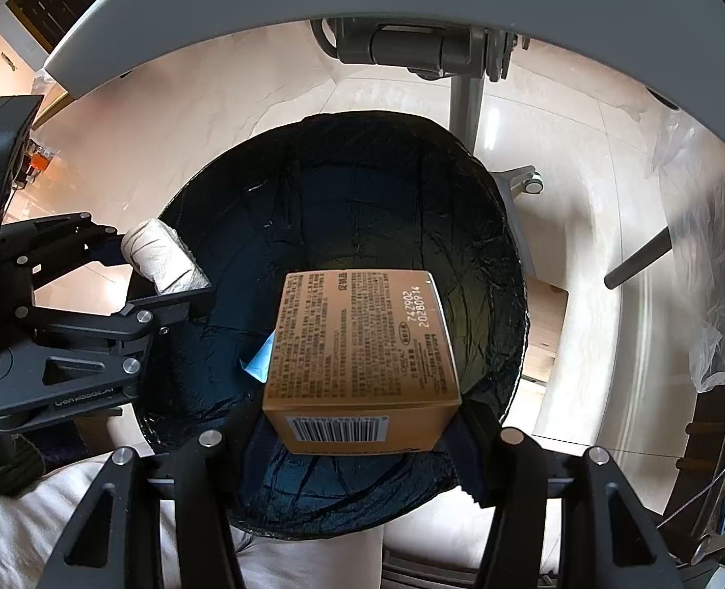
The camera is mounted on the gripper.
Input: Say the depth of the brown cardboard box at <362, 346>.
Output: Approximately 0.092 m
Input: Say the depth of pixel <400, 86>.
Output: Approximately 1.107 m
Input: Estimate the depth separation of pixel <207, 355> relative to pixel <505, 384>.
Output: Approximately 0.101 m
